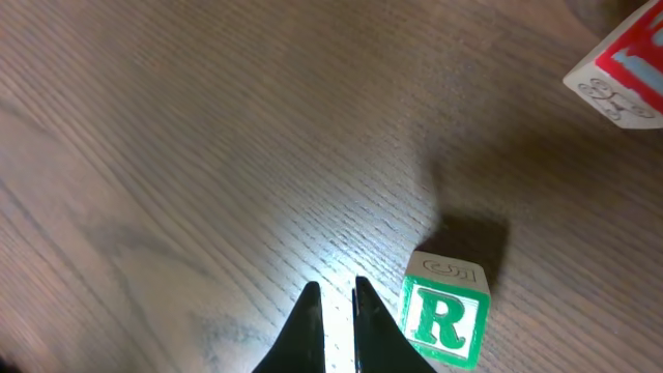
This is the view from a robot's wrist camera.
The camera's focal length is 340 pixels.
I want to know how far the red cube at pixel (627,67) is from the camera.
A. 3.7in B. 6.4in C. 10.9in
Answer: A.
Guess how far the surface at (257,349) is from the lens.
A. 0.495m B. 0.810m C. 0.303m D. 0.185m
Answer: D.
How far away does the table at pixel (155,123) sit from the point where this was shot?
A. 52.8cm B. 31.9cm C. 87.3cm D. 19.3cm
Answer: D.
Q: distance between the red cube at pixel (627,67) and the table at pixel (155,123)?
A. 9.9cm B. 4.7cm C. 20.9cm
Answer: C.
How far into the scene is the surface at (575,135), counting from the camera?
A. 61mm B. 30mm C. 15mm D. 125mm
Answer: D.
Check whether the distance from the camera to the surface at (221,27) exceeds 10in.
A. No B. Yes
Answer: A.
